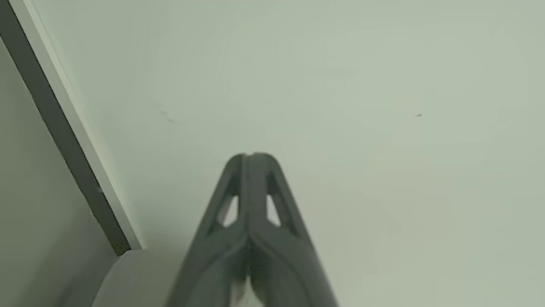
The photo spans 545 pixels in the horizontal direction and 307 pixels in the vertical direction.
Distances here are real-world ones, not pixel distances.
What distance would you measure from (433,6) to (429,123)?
176mm

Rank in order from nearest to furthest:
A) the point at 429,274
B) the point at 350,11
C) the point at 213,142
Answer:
the point at 350,11, the point at 213,142, the point at 429,274

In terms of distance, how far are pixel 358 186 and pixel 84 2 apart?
1.638 ft

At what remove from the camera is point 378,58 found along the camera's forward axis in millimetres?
627

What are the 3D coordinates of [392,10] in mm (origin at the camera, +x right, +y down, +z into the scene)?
(156, -185, 589)

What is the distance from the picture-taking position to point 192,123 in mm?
691

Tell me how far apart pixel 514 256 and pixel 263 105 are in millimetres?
531

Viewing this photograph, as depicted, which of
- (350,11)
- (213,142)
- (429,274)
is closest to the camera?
(350,11)

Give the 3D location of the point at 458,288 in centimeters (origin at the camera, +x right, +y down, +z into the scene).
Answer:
(35.1, 25.4, 86.3)

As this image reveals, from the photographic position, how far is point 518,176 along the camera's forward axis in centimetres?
72.8

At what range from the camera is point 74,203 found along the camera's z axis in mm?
793

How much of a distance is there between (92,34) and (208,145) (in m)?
0.236

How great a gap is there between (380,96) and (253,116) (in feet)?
0.613

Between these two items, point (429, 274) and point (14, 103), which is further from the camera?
point (429, 274)

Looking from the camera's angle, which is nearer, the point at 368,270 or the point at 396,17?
the point at 396,17

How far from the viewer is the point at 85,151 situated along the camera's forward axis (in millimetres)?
724

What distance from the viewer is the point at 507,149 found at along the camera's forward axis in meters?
0.702

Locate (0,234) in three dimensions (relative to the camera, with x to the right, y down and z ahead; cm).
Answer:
(-39.6, 11.8, 63.0)

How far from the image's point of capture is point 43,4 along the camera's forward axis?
0.587 metres

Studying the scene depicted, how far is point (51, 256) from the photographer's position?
2.372ft

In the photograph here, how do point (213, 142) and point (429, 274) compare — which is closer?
point (213, 142)

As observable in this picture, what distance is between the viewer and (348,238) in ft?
2.702

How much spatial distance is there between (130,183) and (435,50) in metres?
0.519
